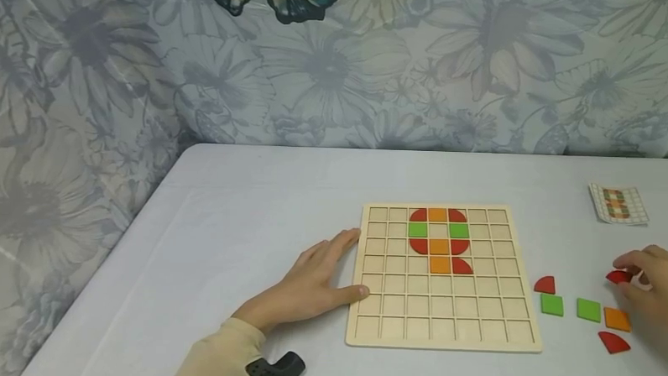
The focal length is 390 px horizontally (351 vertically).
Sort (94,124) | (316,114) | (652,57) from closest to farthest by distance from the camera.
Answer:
(652,57) < (94,124) < (316,114)

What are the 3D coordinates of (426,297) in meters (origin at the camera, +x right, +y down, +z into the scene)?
(0.116, 0.152, 0.499)

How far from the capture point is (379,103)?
639mm

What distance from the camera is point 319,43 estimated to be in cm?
55.3

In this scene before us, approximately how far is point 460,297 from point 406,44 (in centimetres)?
39.3

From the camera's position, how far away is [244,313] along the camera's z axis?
44.9cm

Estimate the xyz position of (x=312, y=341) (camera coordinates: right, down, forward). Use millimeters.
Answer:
(-21, 192, 485)

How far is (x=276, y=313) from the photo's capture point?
44.3cm

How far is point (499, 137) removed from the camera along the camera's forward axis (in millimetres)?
635

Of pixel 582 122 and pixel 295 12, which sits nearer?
pixel 295 12

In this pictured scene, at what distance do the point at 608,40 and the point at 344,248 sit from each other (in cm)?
46.1

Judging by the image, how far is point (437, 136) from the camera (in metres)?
0.690

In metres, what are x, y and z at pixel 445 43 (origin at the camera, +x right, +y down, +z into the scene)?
(0.162, -0.237, 0.539)

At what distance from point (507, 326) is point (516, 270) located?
0.264ft

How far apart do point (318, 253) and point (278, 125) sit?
0.280 meters

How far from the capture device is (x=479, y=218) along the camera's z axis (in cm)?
56.3

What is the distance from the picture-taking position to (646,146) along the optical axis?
0.619 m

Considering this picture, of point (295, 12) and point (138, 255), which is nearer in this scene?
point (295, 12)

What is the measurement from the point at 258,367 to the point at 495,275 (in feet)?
0.973

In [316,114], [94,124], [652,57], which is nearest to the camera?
[652,57]

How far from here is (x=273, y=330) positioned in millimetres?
501

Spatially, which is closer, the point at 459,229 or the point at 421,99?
the point at 459,229

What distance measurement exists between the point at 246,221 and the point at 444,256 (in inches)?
11.56
